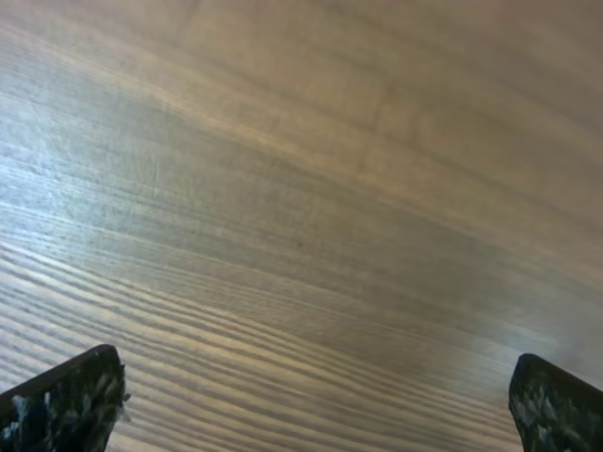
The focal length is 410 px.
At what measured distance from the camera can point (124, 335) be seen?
262 millimetres

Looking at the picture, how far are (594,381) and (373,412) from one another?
206 millimetres

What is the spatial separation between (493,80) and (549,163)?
0.094 meters

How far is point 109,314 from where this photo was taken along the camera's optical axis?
263 millimetres

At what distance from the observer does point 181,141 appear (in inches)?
11.56

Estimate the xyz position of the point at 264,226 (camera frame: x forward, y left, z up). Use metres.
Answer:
(0.295, 0.026, 0.000)

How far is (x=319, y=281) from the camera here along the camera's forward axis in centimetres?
29.7

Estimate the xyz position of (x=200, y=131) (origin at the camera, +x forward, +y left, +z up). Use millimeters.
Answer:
(298, 73, 68)

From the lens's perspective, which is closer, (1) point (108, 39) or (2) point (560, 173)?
(1) point (108, 39)

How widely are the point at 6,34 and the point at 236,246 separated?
8.22 inches

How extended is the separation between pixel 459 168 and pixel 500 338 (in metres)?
0.144

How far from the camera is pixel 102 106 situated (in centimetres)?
28.6

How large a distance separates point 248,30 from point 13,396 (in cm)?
31.2

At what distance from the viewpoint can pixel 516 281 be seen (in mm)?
334

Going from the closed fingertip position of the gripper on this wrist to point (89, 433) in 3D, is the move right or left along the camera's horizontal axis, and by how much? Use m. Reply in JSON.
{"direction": "left", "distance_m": 0.048}

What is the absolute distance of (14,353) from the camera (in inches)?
9.74

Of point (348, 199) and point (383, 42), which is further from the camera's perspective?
point (383, 42)

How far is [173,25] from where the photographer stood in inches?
12.17

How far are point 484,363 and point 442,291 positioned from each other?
0.065 meters

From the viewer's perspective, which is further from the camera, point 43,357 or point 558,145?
point 558,145

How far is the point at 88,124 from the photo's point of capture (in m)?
0.282

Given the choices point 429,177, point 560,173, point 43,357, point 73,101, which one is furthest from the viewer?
point 560,173

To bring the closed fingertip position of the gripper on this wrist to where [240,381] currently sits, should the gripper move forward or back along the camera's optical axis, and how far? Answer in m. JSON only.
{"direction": "forward", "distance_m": 0.177}

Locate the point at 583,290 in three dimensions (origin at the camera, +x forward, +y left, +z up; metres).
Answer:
(0.349, -0.252, -0.058)

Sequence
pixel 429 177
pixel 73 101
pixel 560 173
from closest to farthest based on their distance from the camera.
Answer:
pixel 73 101 < pixel 429 177 < pixel 560 173

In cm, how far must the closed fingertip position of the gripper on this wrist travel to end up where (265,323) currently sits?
19.3

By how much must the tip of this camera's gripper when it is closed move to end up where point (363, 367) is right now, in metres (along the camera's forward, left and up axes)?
(0.197, -0.041, -0.068)
